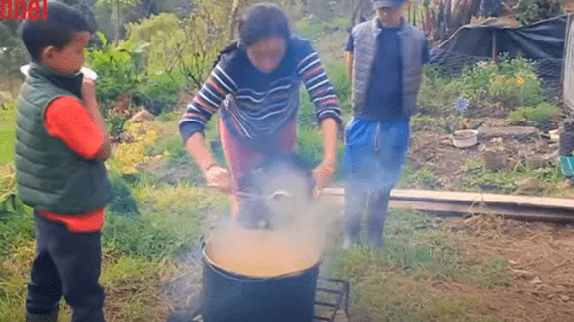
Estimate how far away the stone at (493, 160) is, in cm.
643.8
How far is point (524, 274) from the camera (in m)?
4.066
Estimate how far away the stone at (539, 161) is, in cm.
640.6
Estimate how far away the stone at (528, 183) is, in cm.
574.2
